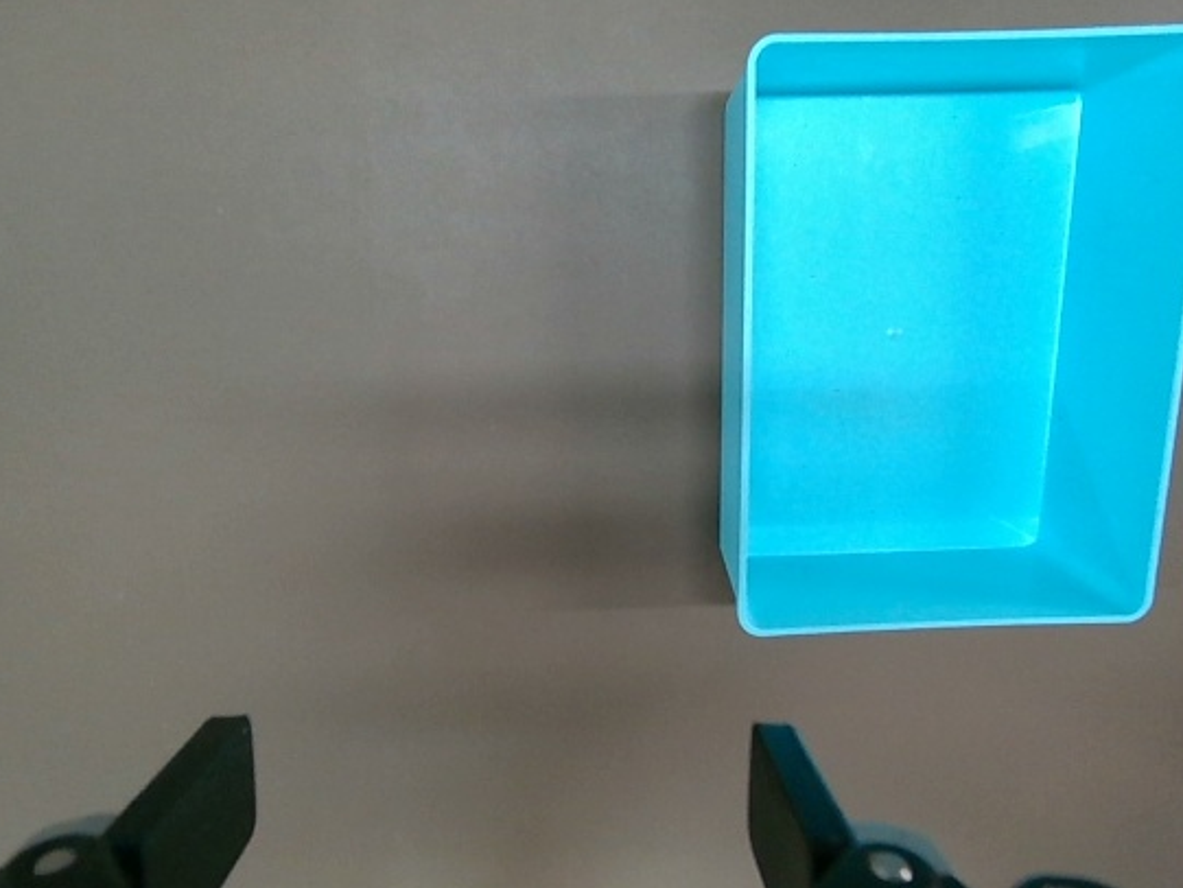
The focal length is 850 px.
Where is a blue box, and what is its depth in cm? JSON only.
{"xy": [965, 213], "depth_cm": 52.8}
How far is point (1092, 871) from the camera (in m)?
0.634
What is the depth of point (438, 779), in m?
0.609
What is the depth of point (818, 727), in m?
0.605
